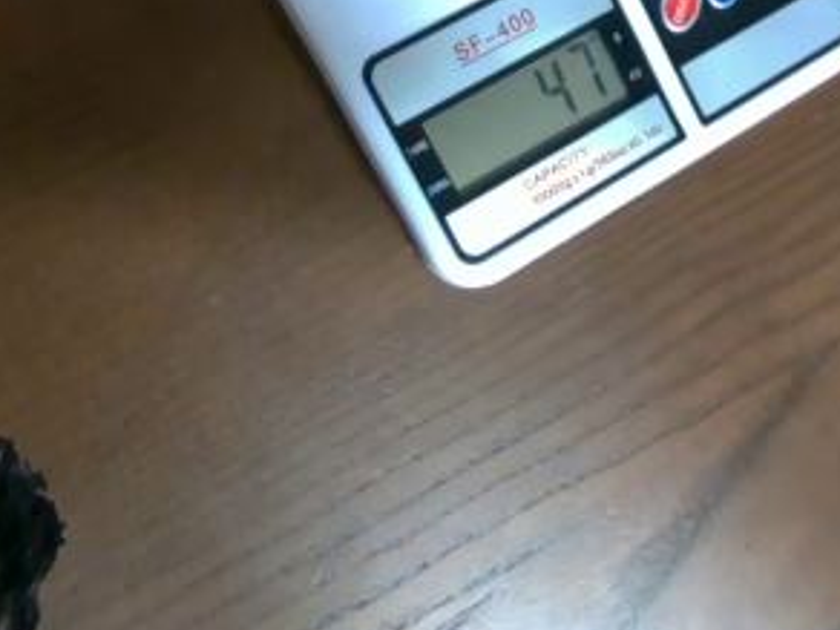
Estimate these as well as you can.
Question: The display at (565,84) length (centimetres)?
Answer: 5.1 centimeters

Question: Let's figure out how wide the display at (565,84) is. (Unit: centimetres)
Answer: 1.8 centimeters

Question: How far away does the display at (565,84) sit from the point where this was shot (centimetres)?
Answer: 23.1 centimeters

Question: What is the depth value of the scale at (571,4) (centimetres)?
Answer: 23.2 centimeters

